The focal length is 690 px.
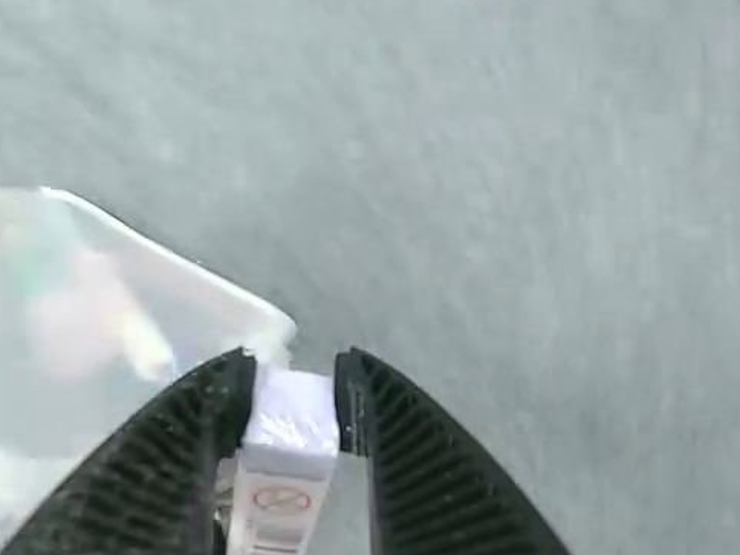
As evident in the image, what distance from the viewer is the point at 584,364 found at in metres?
0.33

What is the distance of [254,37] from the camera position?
0.32 metres

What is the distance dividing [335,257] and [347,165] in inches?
1.72

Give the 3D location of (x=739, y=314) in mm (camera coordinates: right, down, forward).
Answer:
(183, 18, 346)

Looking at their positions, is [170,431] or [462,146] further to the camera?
[462,146]

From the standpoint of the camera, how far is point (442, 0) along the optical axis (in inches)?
13.38

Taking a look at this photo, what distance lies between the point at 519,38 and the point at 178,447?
0.975ft

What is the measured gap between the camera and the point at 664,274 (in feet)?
1.12

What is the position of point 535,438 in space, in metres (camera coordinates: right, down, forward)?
(0.077, 0.074, 0.320)

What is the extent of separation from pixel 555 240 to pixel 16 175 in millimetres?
246

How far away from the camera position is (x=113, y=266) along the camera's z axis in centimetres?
29.7

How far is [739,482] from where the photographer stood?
333 mm

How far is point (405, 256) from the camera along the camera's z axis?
32.1 cm

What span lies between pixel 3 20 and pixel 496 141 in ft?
0.75

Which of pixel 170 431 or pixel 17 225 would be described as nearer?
pixel 170 431

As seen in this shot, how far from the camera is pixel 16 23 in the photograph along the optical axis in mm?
304
